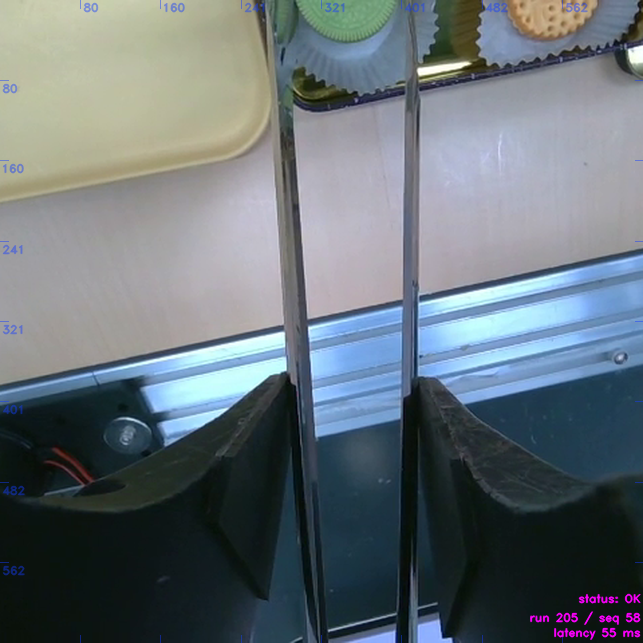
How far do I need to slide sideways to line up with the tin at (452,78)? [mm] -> 42 right
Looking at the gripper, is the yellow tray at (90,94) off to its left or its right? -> left
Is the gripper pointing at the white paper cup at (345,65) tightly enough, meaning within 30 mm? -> Yes
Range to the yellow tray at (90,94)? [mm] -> 252
